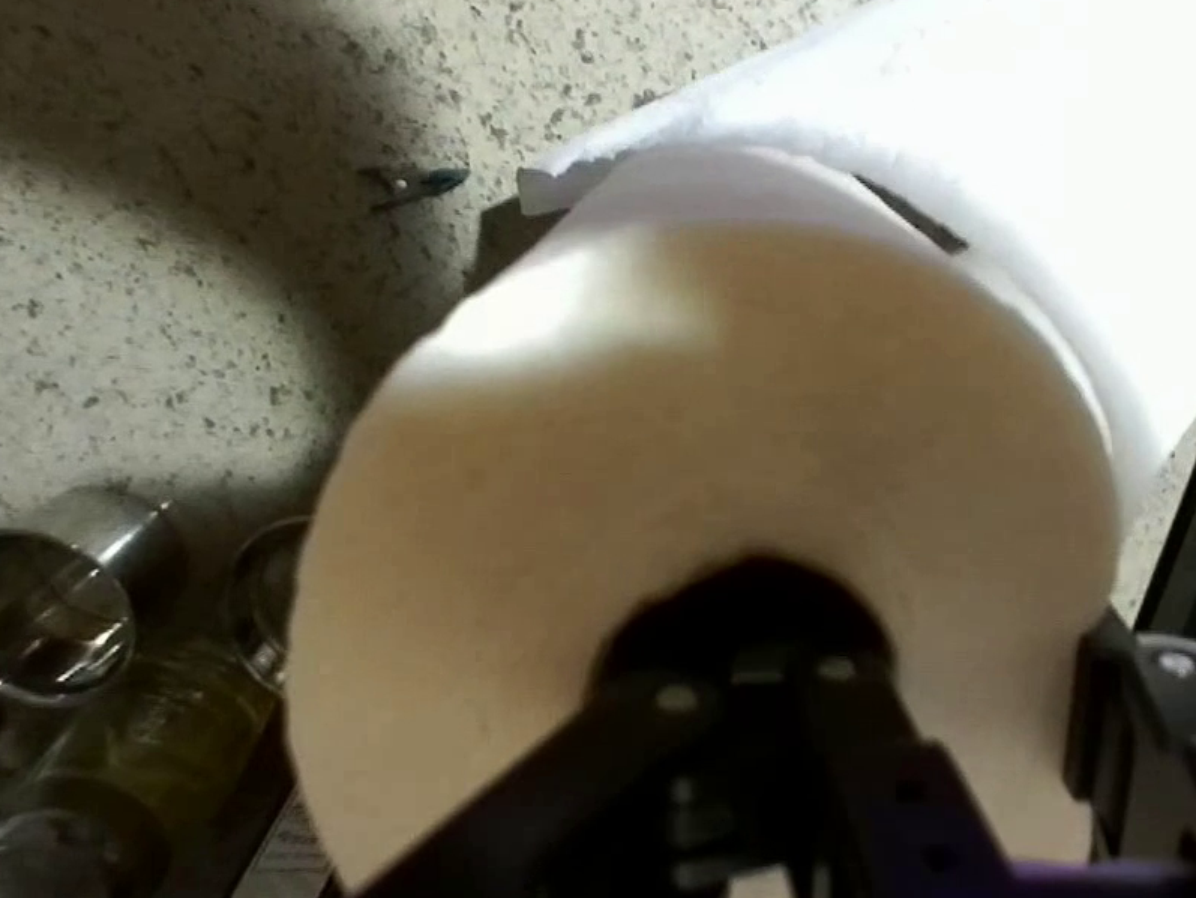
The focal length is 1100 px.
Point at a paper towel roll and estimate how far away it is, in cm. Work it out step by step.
Position in the image: (731, 383)
Edge pixels: (314, 525), (1113, 497)
Apparent size = √((1113 - 314)² + (525 - 497)²) = 799 px
Actual size ≈ 9.6 cm
Depth = focal length · actual size / apparent size = 1100 · 9.6 / 799 = 13.2 cm
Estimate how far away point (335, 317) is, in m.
0.590
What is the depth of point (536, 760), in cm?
11.0
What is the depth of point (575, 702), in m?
0.141
